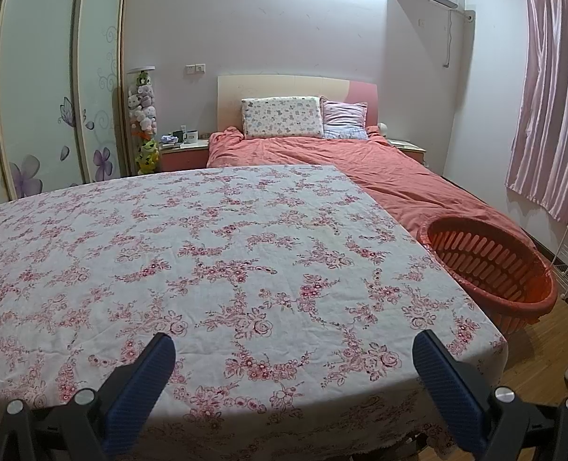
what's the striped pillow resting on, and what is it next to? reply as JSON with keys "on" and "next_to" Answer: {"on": "bed", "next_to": "floral pillow"}
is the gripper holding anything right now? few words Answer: No, its jaws are empty
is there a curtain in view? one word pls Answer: Yes
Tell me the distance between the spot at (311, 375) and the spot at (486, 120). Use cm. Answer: 324.4cm.
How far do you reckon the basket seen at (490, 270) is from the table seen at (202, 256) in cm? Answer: 55.7cm.
